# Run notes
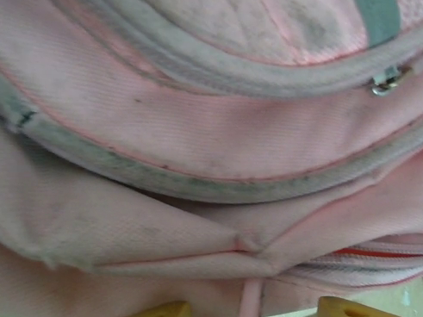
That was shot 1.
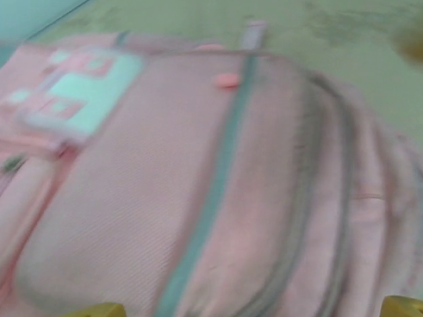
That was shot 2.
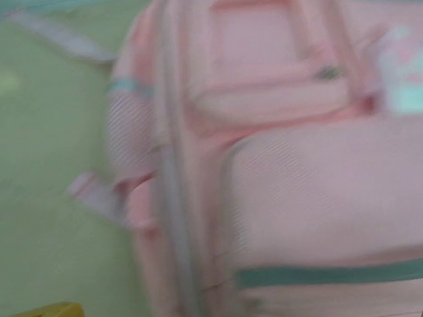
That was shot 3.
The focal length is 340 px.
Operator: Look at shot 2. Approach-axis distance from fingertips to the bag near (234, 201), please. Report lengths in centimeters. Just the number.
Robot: 9.9
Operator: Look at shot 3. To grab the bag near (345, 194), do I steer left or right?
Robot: right
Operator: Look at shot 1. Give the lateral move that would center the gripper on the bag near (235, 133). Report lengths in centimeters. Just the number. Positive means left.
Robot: +0.4
